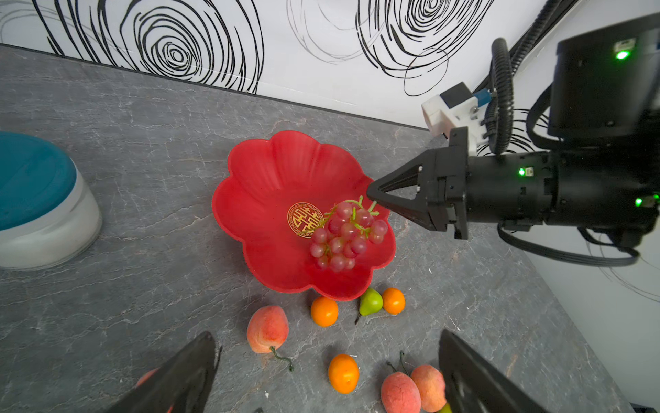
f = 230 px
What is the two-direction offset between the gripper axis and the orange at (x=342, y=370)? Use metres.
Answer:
The in-plane displacement from the gripper axis to the orange at (x=342, y=370) amounts to 0.017 metres right and 0.160 metres down.
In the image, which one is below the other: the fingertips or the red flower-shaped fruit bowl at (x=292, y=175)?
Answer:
The fingertips appear below the red flower-shaped fruit bowl at (x=292, y=175) in the image.
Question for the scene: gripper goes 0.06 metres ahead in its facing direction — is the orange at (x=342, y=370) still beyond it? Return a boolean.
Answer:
true
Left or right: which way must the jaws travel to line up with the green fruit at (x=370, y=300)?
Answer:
I'd say right.
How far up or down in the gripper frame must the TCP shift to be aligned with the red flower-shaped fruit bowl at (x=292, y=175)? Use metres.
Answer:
You'd move 0.037 metres down.
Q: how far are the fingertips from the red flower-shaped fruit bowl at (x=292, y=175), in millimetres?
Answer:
My estimate: 310 millimetres.
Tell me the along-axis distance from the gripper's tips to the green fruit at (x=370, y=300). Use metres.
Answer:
0.155 metres.
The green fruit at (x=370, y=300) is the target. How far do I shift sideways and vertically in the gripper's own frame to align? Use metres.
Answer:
The gripper should go 0.057 metres right and 0.143 metres down.
